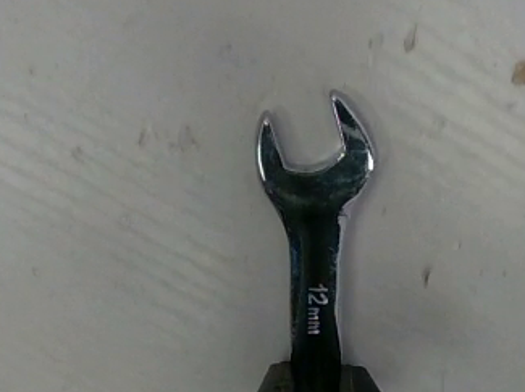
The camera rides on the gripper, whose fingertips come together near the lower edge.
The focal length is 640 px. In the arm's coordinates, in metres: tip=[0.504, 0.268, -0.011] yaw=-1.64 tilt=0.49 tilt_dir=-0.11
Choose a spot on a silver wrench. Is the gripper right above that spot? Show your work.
Silver wrench: pixel (312, 234)
Going straight down, the gripper lands at: (314, 378)
Gap right in the picture: about 0.001 m
Gap up in the picture: about 0.036 m
Picture right, in the arm's axes = (cos(yaw), sin(yaw)) = (cos(-1.64), sin(-1.64)) = (-0.069, -0.998)
Picture up, in the arm's axes = (-sin(yaw), cos(yaw)) = (0.998, -0.069)
Move = gap right * picture right + gap up * picture up = 0.001 * (-0.069, -0.998) + 0.036 * (0.998, -0.069) = (0.036, -0.003) m
Goal = tip + move = (0.504, 0.268) + (0.036, -0.003) = (0.540, 0.265) m
Length of the move = sqrt(0.036^2 + (-0.003)^2) = 0.036 m
Lined up (within 0.02 m)? 0.036 >= 0.02, so no
